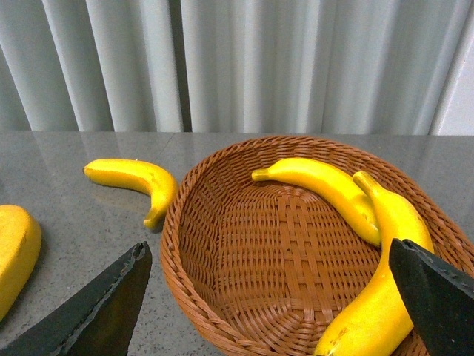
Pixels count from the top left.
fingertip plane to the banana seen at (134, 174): 28 centimetres
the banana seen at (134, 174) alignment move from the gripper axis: 15 centimetres to the left, 12 centimetres down
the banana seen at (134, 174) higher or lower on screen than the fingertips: higher
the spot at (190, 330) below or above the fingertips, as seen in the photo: below
